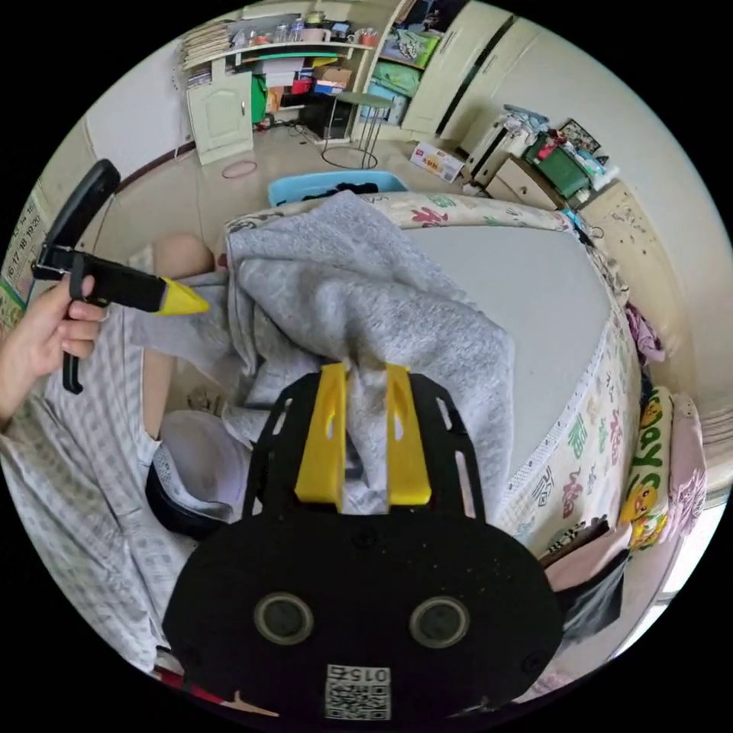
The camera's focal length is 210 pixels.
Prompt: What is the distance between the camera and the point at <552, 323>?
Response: Approx. 15.2 inches

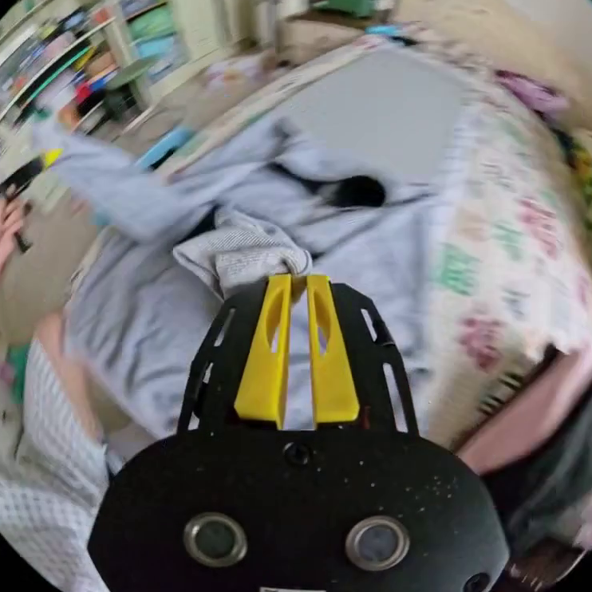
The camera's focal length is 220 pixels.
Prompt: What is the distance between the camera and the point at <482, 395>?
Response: Approx. 11.7 inches

